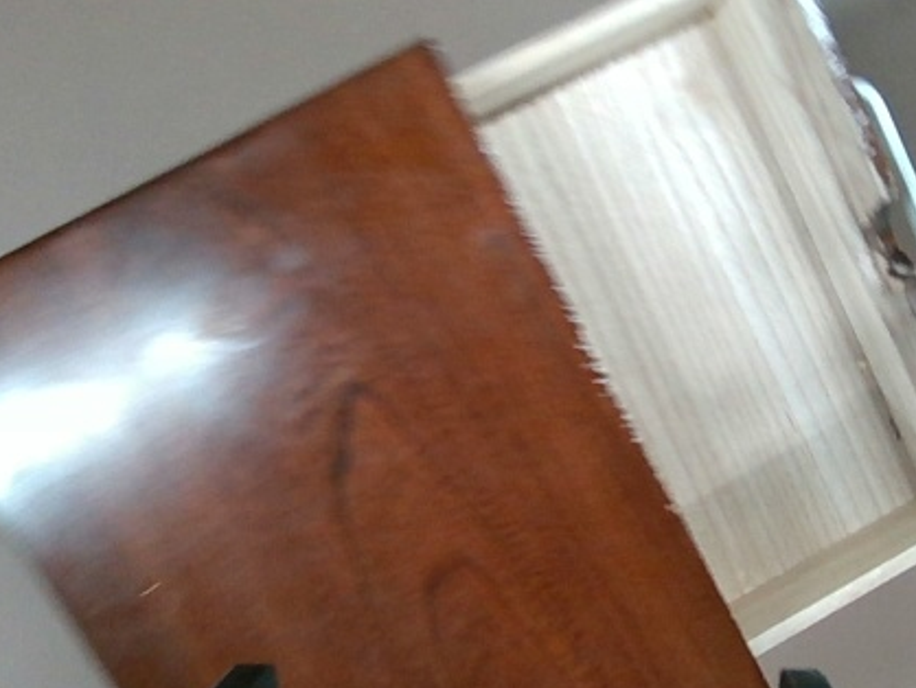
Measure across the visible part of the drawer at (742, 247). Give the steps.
Physical span ≈ 32.8 cm
Opposite edges: (619, 0), (903, 568)
Span in pixels = √((903 - 619)² + (568 - 0)²) = 635 px
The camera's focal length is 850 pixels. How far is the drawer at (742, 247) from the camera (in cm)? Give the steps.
Distance from the camera = focal length · physical span / span in pixels = 850 · 32.8 / 635 = 43.9 cm
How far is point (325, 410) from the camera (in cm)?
36.9
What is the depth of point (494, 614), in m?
0.386
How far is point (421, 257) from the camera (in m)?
0.365
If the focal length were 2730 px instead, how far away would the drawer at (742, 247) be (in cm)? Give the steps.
Distance from the camera = focal length · physical span / span in pixels = 2730 · 32.8 / 635 = 141.0 cm
